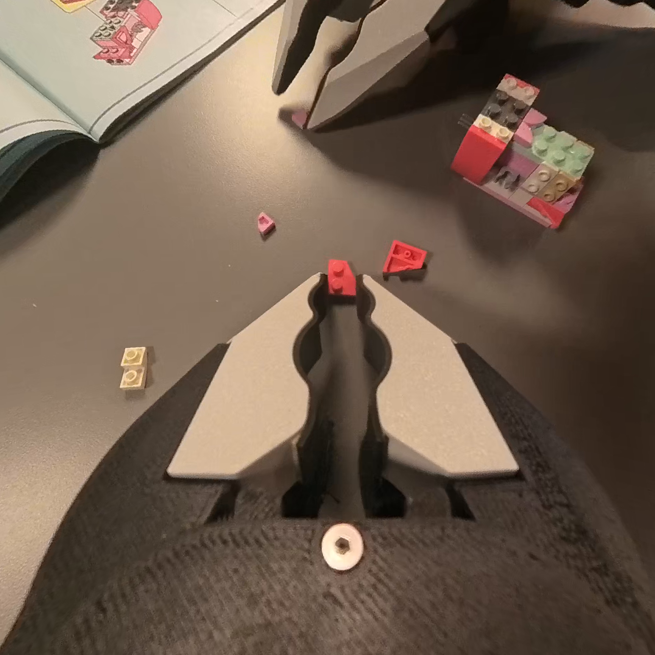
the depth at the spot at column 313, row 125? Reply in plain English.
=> The spot at column 313, row 125 appears at a camera distance of 6.5 inches.
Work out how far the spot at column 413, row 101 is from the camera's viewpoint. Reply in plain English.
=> The z-distance from the camera to the spot at column 413, row 101 is 6.9 inches.
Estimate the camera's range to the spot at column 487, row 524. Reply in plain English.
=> Judging by eye, the spot at column 487, row 524 is 2.2 inches from the camera.
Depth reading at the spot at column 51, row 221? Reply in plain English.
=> The image puts the spot at column 51, row 221 at a depth of 6.3 inches.
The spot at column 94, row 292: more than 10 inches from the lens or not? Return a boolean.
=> False
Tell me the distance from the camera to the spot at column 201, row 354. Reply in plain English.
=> The camera sees the spot at column 201, row 354 at a depth of 5.9 inches.
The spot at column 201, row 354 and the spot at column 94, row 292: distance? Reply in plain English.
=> Measured point to point, the spot at column 201, row 354 and the spot at column 94, row 292 are 2.2 inches apart.
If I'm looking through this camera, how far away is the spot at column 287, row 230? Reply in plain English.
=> The camera sees the spot at column 287, row 230 at a depth of 6.3 inches.
